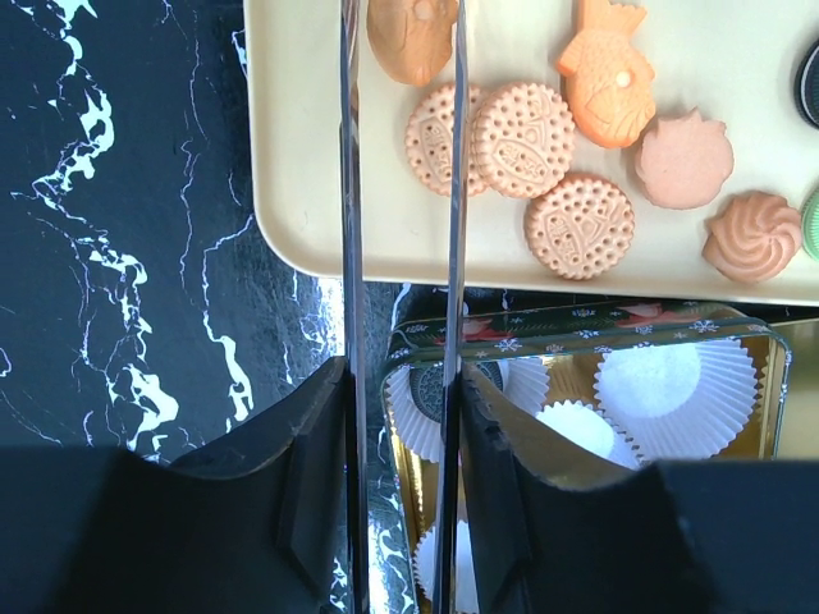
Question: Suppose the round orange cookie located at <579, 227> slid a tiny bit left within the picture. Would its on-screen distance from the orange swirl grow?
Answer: yes

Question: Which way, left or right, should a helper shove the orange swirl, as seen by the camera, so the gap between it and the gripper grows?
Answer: right

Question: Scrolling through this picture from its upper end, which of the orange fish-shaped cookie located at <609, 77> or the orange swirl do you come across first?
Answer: the orange fish-shaped cookie

